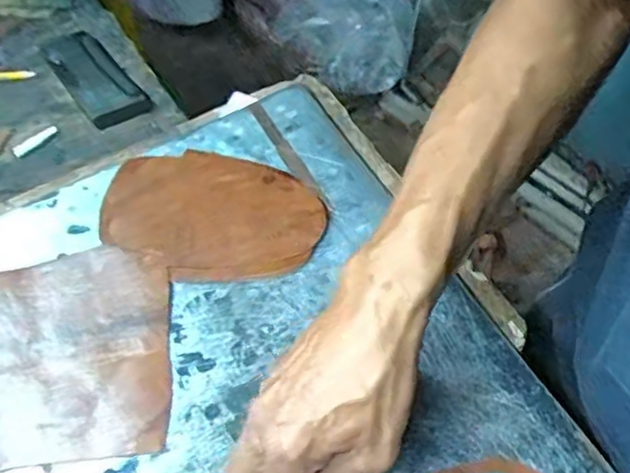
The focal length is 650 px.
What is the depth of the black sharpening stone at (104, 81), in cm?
63.5
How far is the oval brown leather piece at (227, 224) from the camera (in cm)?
49.2
